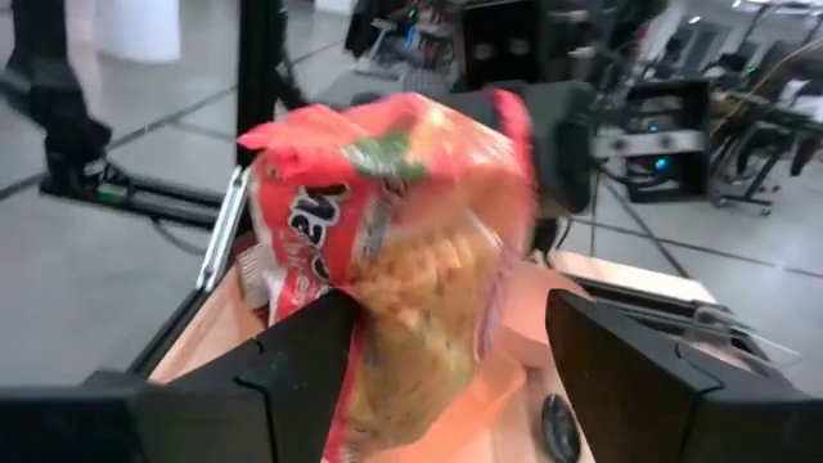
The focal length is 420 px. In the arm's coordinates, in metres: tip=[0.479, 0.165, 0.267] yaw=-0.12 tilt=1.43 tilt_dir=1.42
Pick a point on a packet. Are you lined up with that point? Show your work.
Packet: pixel (385, 257)
Going straight down, the gripper lands at: (451, 304)
Offset right in the picture ≈ -0.019 m
Offset up in the picture ≈ 0.000 m
Picture right, in the arm's axes = (cos(yaw), sin(yaw)) = (cos(-0.12), sin(-0.12)) = (0.993, -0.120)
Picture up, in the arm's axes = (-sin(yaw), cos(yaw)) = (0.120, 0.993)
Move = offset right * picture right + offset up * picture up = -0.019 * (0.993, -0.120) + 0.000 * (0.120, 0.993) = (-0.019, 0.002) m
New position = tip + move = (0.479, 0.165) + (-0.019, 0.002) = (0.460, 0.167) m
Distance to move = sqrt((-0.019)^2 + 0.002^2) = 0.019 m
Lined up (within 0.02 m)? 0.019 < 0.02, so yes
